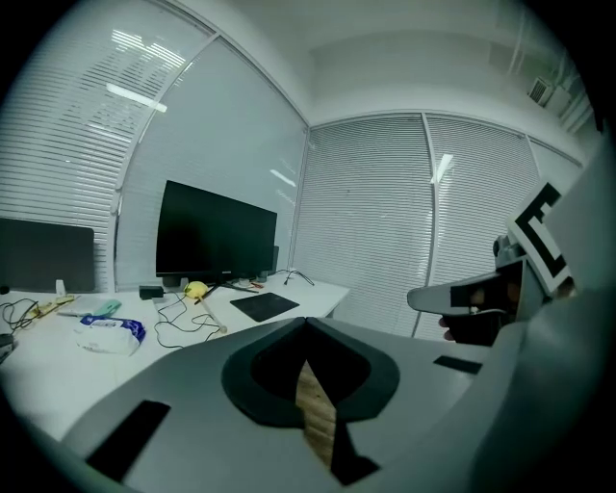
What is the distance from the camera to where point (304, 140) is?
1368mm

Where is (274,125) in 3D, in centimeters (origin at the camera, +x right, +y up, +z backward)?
(-26.1, 101.3, -97.7)

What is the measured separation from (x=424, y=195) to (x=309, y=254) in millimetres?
1077

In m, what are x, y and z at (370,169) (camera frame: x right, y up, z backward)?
(0.544, 0.663, -1.089)

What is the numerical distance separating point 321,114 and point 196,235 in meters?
1.69

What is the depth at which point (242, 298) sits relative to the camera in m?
0.61

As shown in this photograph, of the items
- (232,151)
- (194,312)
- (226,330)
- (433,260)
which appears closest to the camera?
(226,330)

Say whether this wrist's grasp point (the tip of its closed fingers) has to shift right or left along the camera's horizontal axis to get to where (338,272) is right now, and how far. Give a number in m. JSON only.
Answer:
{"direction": "right", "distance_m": 0.259}

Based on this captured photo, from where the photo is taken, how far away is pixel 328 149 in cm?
127.9

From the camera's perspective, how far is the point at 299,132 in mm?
1278

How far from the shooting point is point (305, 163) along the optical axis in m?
1.39

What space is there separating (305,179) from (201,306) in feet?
4.48

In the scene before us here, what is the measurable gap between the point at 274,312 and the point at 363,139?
1.55 metres

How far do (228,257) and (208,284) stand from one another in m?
0.21

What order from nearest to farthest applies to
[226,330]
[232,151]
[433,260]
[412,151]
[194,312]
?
1. [226,330]
2. [194,312]
3. [232,151]
4. [433,260]
5. [412,151]

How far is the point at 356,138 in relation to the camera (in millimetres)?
1145

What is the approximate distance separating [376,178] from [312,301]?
107.2 cm

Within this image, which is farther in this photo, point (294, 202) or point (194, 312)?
point (294, 202)

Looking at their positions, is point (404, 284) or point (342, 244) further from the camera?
point (342, 244)

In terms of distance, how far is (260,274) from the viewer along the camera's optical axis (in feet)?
3.04

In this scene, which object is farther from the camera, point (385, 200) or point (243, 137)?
point (385, 200)

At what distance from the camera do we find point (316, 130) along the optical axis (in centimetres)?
136.0

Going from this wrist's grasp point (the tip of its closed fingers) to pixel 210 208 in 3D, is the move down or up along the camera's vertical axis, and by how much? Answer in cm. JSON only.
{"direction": "up", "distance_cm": 22.0}

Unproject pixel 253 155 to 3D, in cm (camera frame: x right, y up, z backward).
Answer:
(-36.4, 63.8, -87.0)

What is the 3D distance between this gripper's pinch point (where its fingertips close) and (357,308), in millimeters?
1142

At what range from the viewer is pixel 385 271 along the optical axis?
100.7 centimetres

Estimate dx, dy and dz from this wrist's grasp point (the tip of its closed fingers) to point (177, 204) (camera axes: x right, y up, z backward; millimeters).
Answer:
(-491, 215, -315)
